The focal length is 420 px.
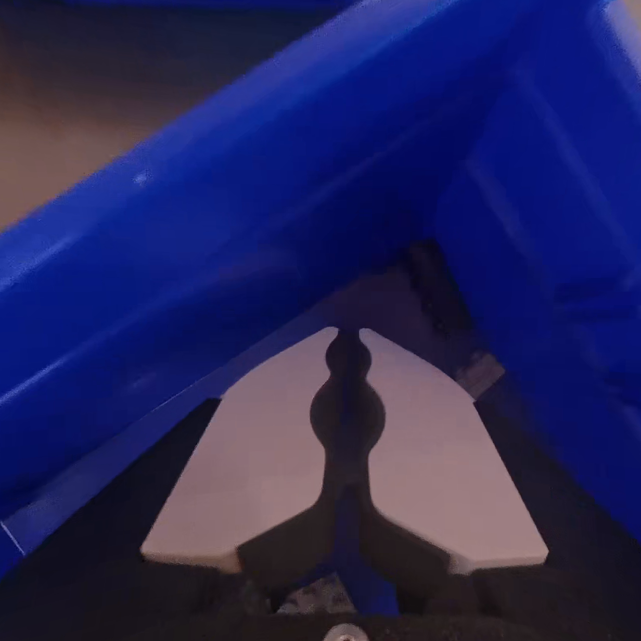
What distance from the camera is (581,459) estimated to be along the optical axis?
12.0cm

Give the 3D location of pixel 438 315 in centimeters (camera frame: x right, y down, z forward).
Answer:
(4.1, -0.1, 14.2)

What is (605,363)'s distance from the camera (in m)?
0.088

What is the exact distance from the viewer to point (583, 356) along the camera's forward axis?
94mm

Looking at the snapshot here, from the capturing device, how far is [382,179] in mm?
85

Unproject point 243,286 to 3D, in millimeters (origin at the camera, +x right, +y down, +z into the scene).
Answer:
(-16, -7, 95)

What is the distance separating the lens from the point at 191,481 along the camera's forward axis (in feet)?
0.242

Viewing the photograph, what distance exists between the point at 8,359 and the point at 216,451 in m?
0.036

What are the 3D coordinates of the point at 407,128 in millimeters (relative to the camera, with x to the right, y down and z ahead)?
(15, -31, 72)

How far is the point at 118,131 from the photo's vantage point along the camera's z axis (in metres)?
0.160

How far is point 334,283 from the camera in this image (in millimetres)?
138

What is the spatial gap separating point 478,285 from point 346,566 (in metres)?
0.111

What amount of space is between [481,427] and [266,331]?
0.082 metres

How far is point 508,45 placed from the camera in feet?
0.212

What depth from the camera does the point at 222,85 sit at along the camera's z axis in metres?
0.157

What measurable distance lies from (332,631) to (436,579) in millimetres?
22
